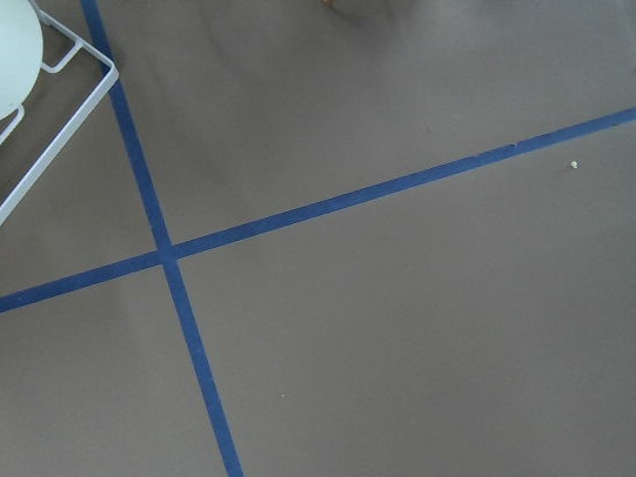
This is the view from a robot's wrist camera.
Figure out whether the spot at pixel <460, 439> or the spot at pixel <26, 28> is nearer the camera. The spot at pixel <26, 28>.
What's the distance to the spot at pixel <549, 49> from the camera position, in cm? Approximately 42.8 cm.
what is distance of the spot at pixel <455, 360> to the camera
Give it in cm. Approximately 39.1 cm.
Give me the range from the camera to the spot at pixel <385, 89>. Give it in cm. Approximately 40.6 cm.
